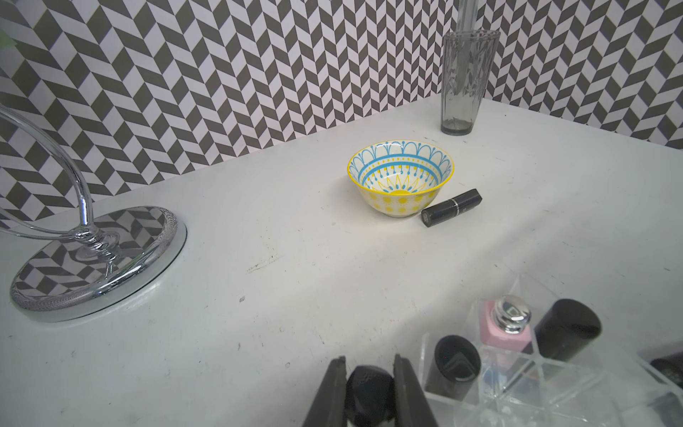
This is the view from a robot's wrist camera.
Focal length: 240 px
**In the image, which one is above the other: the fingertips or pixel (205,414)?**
the fingertips

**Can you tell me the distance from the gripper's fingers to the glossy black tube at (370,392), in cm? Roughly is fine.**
approx. 2 cm

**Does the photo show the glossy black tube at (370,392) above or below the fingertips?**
below

